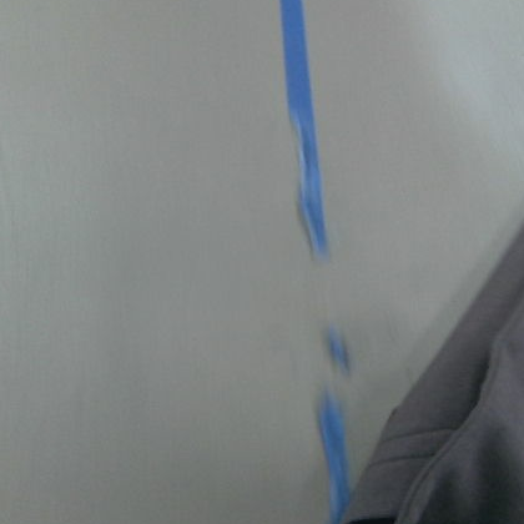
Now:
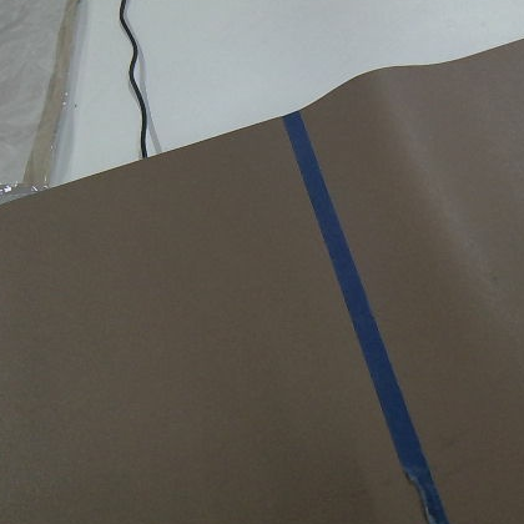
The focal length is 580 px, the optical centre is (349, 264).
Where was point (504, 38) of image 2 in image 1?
out of view
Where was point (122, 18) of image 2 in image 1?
out of view
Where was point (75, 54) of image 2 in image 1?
out of view
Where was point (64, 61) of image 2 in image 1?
out of view
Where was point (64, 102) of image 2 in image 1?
out of view
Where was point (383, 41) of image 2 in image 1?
out of view
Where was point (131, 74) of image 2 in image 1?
out of view
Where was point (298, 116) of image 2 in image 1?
out of view
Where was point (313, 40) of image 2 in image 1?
out of view
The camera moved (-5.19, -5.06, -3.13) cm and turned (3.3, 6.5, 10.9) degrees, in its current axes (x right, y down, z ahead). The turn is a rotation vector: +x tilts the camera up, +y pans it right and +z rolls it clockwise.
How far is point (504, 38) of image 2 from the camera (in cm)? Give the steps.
In image 1: out of view, so can't triangulate
Depth ≈ 47.7 cm
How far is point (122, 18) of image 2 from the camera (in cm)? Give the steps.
In image 1: out of view, so can't triangulate
Depth ≈ 54.4 cm
